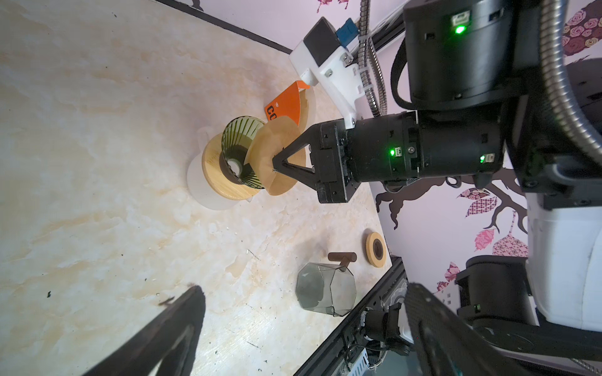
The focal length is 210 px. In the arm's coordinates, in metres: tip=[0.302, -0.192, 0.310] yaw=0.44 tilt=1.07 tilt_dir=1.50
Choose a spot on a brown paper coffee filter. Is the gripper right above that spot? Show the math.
Brown paper coffee filter: pixel (279, 132)
Spot straight below the gripper: (163, 284)
Gap right in the picture ~ 0.050 m
Gap up in the picture ~ 0.159 m
Picture right, in the arm's axes = (cos(yaw), sin(yaw)) = (cos(0.44), sin(0.44)) = (0.905, 0.426)
Picture up, in the arm's axes = (-sin(yaw), cos(yaw)) = (-0.426, 0.905)
Move = gap right * picture right + gap up * picture up = 0.050 * (0.905, 0.426) + 0.159 * (-0.426, 0.905) = (-0.022, 0.165) m
Goal = tip + move = (0.302, -0.192) + (-0.022, 0.165) = (0.280, -0.027) m
Distance to move = sqrt((-0.022)**2 + 0.165**2) = 0.166 m
Lined up (within 0.02 m)? 0.166 >= 0.02, so no
